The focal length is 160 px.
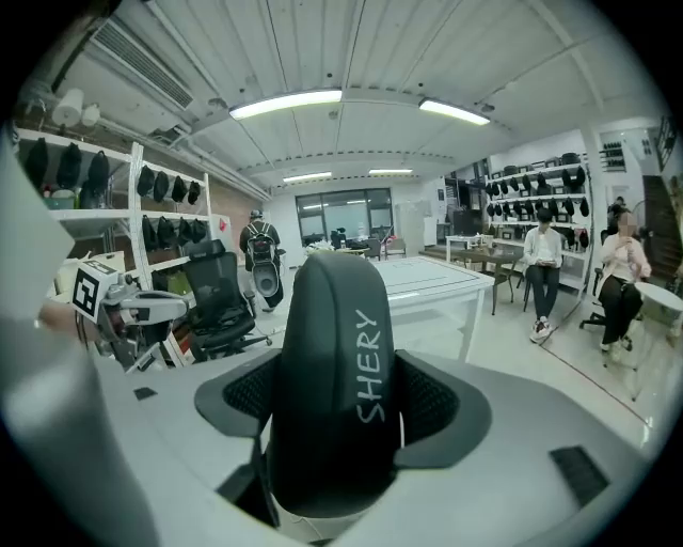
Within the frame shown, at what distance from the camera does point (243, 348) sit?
55.73 inches

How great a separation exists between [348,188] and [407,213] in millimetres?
2161

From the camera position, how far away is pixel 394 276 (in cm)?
70.7

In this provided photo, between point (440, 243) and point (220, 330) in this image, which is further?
point (440, 243)

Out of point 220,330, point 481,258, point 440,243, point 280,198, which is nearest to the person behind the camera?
point 220,330

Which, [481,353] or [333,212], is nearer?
[481,353]

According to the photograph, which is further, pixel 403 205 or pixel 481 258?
pixel 403 205

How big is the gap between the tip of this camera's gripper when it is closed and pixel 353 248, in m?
2.671

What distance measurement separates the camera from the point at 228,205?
2880 mm

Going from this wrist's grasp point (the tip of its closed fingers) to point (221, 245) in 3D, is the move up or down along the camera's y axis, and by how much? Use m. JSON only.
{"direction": "up", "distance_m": 0.304}

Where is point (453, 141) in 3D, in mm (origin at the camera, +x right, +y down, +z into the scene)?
(2408, -2837, 2522)

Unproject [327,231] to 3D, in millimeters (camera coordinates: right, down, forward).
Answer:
(-499, -1308, 5110)

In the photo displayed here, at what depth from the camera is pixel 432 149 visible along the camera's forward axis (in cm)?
301.2

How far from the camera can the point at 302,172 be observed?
3977 mm

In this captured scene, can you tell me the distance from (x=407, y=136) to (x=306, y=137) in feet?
6.462

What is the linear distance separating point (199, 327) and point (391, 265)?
152.6cm

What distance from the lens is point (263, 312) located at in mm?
2309

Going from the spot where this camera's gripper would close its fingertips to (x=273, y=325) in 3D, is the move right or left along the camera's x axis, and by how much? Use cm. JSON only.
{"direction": "left", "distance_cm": 86.7}

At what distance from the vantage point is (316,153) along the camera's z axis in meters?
3.063

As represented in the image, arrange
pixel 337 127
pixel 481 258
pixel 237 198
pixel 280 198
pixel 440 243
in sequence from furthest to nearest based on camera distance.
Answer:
pixel 440 243, pixel 280 198, pixel 237 198, pixel 337 127, pixel 481 258

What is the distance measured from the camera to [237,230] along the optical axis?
10.477ft

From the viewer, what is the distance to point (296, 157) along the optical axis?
3.129 m

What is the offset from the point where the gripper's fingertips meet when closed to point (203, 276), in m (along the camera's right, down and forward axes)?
(-1.280, -0.011, 1.112)

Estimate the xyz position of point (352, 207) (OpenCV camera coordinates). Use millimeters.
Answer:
(330, -2069, 5003)

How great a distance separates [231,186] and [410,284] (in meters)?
4.168

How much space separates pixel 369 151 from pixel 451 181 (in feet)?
12.818

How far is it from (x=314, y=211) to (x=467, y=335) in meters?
5.074
